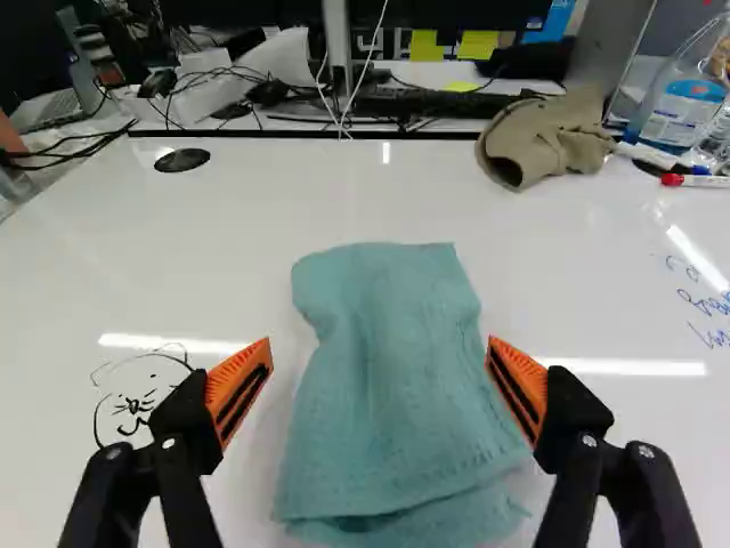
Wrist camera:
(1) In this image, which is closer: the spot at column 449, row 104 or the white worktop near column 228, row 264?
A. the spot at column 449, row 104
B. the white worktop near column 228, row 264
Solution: B. the white worktop near column 228, row 264
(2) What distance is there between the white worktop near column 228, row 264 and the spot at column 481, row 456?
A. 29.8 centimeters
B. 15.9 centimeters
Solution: A. 29.8 centimeters
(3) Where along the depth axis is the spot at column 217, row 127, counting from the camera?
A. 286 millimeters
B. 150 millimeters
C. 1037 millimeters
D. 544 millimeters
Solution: D. 544 millimeters
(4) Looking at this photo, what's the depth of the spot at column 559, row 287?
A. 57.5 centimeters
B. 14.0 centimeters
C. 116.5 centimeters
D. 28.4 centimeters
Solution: D. 28.4 centimeters
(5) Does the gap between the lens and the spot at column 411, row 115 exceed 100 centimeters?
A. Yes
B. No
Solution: B. No
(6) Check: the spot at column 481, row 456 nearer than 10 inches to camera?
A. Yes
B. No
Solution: A. Yes
